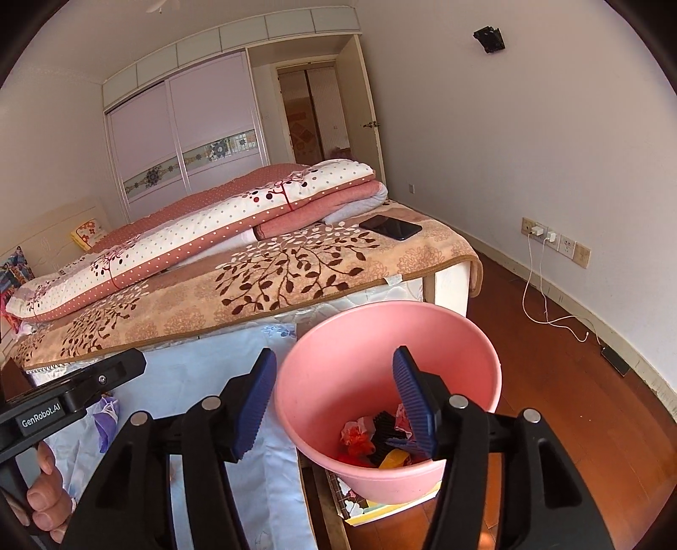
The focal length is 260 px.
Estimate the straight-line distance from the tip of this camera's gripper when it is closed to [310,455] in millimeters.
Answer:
105

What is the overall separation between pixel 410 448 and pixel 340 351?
0.167 meters

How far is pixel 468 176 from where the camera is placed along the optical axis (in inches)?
53.56

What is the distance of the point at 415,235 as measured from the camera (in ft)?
1.749

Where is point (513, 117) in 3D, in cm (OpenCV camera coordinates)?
(84.3, -81.0, 82.7)

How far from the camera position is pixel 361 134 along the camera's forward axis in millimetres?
2608

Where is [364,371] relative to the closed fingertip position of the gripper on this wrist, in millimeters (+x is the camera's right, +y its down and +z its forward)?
(40, 85, 234)

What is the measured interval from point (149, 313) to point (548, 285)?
150.3 centimetres

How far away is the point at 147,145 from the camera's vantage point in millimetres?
1923

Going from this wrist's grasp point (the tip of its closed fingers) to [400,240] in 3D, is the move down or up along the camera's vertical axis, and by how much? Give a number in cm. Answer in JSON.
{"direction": "up", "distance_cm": 13.5}

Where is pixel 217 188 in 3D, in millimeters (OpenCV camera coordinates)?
(-789, -655, 1524)

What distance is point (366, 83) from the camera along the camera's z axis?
1991mm

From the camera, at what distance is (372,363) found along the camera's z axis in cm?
36.0

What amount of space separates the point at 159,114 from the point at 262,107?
1176 millimetres

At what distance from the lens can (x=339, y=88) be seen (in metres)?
2.687

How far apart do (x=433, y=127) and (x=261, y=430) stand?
192.9 centimetres

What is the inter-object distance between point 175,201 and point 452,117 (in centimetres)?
265.4

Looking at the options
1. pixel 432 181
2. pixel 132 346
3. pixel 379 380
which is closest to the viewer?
pixel 379 380

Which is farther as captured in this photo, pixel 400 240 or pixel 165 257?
pixel 165 257

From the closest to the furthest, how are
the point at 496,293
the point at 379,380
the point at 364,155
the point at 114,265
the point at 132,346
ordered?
the point at 379,380 < the point at 132,346 < the point at 114,265 < the point at 496,293 < the point at 364,155

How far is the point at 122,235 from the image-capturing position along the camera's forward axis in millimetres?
1311

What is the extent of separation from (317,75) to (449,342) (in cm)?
382.5

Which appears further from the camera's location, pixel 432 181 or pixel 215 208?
pixel 432 181

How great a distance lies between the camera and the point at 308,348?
30.1cm

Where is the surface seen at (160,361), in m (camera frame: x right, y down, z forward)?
(-0.289, 0.121, 0.345)

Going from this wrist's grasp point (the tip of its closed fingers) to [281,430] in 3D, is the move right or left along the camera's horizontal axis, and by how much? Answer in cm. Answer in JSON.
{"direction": "left", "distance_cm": 5.8}

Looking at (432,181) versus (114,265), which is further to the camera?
(432,181)
